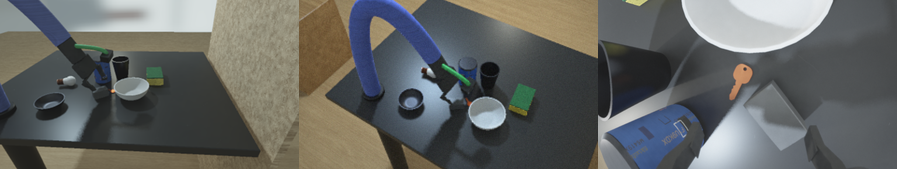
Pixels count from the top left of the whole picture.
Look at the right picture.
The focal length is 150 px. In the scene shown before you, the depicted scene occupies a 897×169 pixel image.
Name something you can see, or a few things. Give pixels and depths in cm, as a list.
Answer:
- can (645, 143): 9.8 cm
- block (776, 115): 12.8 cm
- key (740, 79): 16.0 cm
- cup (625, 76): 10.4 cm

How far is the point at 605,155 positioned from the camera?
8.7 cm

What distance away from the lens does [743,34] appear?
141 millimetres

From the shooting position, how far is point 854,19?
0.13m

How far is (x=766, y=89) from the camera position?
127mm

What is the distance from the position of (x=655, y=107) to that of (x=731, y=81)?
130mm

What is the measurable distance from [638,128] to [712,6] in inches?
5.46

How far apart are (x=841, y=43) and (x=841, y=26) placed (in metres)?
0.02

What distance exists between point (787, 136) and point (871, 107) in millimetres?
111

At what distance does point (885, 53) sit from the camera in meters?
0.12

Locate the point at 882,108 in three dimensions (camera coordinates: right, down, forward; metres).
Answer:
(0.163, 0.028, 0.132)

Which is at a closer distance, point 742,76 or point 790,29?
point 790,29

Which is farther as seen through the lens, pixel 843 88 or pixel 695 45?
pixel 695 45

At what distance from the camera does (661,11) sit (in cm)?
17.4

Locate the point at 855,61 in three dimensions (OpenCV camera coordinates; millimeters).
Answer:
(116, -25, 135)

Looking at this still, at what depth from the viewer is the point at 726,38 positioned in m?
0.13

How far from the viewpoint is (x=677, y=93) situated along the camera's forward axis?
0.18 m
